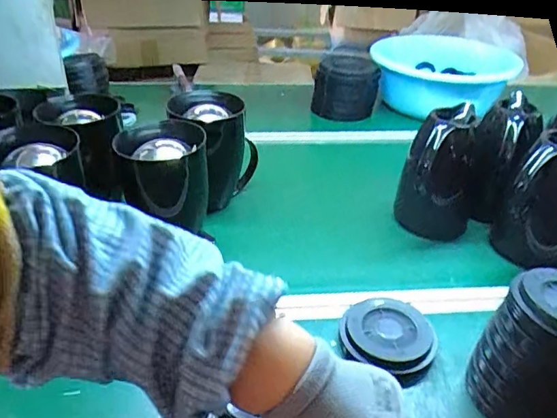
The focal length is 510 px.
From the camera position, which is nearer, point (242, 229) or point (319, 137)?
point (242, 229)

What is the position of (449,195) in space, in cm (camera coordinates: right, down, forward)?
(28.9, -2.4, 85.9)

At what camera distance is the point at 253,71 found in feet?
6.801

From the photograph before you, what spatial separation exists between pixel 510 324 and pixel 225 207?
0.510m

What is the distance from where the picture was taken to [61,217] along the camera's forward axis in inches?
11.69

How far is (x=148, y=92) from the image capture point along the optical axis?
145.4cm

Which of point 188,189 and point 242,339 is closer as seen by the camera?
point 242,339

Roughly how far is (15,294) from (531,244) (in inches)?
30.75

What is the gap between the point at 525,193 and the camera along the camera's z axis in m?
0.797

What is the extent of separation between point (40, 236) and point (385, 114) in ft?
3.922

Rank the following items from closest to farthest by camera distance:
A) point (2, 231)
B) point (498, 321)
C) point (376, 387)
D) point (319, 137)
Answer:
point (2, 231) < point (376, 387) < point (498, 321) < point (319, 137)

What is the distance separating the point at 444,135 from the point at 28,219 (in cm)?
65.9

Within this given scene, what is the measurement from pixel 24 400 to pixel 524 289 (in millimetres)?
572

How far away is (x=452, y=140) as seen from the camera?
815 mm

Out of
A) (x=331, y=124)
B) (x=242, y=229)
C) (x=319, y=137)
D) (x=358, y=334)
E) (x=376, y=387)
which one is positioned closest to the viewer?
(x=376, y=387)

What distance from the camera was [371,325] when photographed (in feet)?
2.191

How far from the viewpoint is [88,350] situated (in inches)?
11.66

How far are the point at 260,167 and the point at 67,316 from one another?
734 millimetres

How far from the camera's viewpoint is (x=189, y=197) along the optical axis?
868 millimetres

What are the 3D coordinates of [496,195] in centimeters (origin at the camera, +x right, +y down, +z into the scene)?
(36.4, -2.2, 85.0)

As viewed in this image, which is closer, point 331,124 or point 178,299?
point 178,299

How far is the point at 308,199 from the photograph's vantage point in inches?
46.43

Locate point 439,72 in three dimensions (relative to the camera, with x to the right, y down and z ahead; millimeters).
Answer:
(489, -414, 1544)
